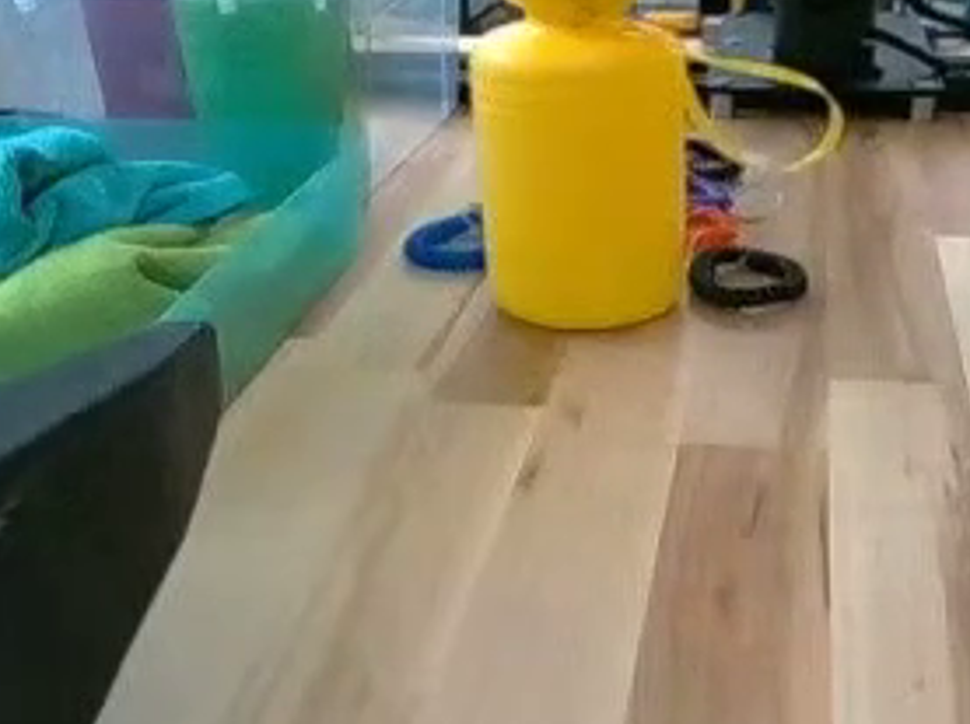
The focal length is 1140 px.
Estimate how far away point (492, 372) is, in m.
0.473
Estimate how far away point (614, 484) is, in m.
0.400
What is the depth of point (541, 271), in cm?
49.0
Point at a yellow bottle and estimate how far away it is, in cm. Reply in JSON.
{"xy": [572, 75], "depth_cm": 44.6}
